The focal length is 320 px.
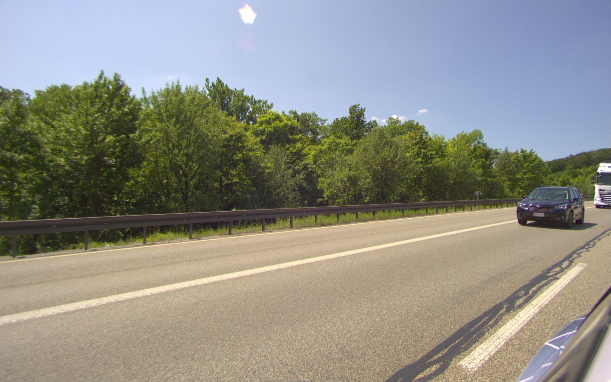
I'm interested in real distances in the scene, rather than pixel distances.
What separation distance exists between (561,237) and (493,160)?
4092 centimetres

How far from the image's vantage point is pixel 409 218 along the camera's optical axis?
51.2ft

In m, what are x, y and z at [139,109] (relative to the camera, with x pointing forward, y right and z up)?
(14.43, -7.41, 3.44)

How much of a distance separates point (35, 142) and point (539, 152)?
231ft

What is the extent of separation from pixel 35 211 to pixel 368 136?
72.5ft

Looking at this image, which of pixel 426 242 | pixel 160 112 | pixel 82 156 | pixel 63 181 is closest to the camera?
pixel 426 242

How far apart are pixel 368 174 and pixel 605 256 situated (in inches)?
732

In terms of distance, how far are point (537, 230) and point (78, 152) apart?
17.4m

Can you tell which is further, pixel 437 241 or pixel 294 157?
pixel 294 157

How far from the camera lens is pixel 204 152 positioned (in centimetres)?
1395

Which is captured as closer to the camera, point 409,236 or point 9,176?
point 409,236

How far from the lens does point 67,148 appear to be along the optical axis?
13.5m

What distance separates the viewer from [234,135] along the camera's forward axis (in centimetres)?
1962

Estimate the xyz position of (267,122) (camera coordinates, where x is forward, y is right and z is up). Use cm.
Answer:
(2753, -300, 548)

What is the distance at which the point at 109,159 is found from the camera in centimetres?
1464

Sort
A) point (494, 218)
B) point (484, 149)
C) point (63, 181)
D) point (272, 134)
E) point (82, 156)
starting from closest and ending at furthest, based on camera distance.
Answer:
point (82, 156) → point (63, 181) → point (494, 218) → point (272, 134) → point (484, 149)

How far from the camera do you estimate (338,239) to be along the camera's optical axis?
9.19 m

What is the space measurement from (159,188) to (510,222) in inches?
639

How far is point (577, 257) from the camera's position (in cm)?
710

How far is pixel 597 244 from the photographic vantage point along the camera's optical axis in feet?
29.1

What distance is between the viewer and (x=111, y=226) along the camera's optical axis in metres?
7.96

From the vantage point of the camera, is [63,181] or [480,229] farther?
[63,181]

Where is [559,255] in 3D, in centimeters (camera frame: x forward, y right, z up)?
(730, 596, -150)
